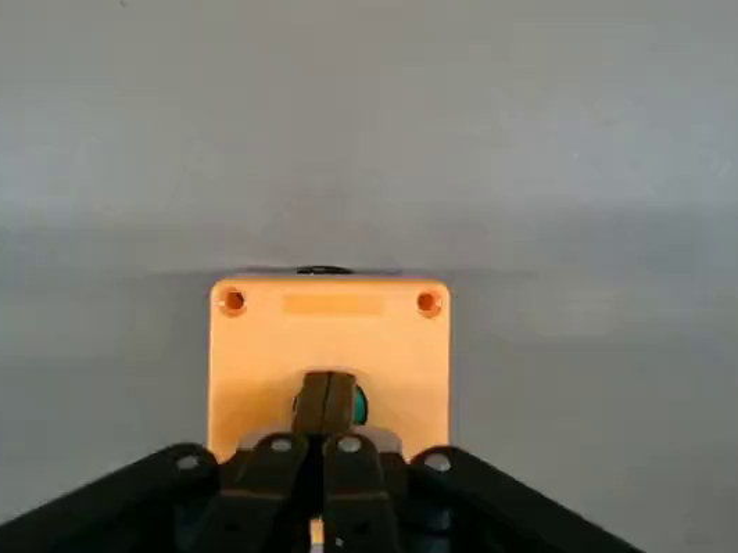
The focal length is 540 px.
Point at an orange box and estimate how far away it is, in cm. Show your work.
Pixel: (279, 327)
Edge pixels: (210, 366), (449, 369)
Size in pixels = √((449 − 210)² + (369 − 366)²) = 239 px
True size ≈ 7.4 cm
Depth = focal length × true size / size in pixels = 540 × 7.4 / 239 = 16.7 cm
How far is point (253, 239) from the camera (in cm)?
22.6
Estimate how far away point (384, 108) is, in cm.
22.7
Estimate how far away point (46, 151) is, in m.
0.22
